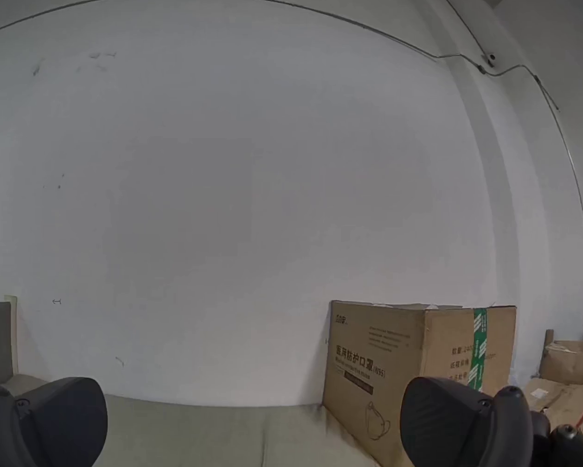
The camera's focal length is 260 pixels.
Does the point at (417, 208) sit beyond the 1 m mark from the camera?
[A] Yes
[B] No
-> [A]
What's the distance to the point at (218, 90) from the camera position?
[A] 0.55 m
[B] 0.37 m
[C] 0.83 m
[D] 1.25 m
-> [D]
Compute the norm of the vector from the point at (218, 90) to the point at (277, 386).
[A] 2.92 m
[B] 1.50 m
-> [B]
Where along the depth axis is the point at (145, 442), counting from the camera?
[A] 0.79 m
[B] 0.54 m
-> [B]
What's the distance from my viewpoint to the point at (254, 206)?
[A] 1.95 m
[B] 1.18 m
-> [B]
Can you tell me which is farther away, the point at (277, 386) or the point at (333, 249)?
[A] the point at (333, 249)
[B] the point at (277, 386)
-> [A]
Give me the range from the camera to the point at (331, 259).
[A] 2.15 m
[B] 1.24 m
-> [B]
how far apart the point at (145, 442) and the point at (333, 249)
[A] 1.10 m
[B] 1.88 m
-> [A]
